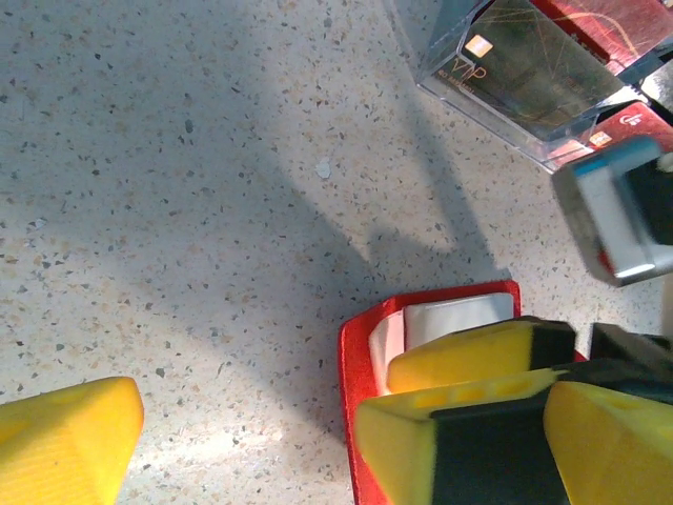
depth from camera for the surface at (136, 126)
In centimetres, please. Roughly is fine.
Approximately 17 centimetres.

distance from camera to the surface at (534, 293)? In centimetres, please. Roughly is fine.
Approximately 26 centimetres.

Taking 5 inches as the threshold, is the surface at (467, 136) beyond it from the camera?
Yes.

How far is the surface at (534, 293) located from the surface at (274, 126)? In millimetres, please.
Approximately 189 millimetres.

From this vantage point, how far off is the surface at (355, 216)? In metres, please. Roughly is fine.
Approximately 0.21 metres.

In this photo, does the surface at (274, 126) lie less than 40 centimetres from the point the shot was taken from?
Yes.

